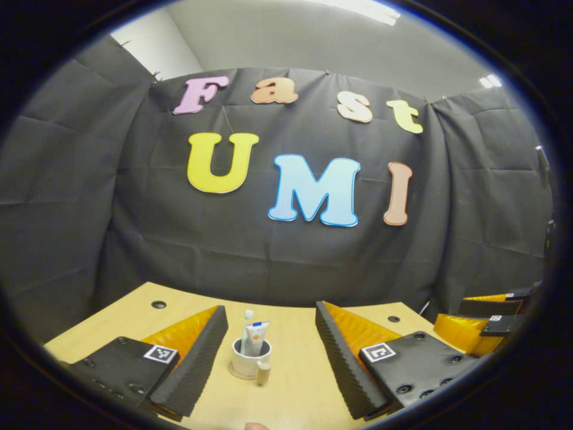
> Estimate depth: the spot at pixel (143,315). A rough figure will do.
Looking through the camera, the spot at pixel (143,315) is about 38 centimeters away.
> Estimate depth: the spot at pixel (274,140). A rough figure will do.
Looking through the camera, the spot at pixel (274,140) is about 84 centimeters away.
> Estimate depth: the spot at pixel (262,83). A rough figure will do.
Looking through the camera, the spot at pixel (262,83) is about 84 centimeters away.
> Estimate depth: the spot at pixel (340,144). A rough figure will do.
Looking through the camera, the spot at pixel (340,144) is about 85 centimeters away.
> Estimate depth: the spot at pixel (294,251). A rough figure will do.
Looking through the camera, the spot at pixel (294,251) is about 83 centimeters away.
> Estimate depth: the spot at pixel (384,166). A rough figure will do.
Looking through the camera, the spot at pixel (384,166) is about 84 centimeters away.
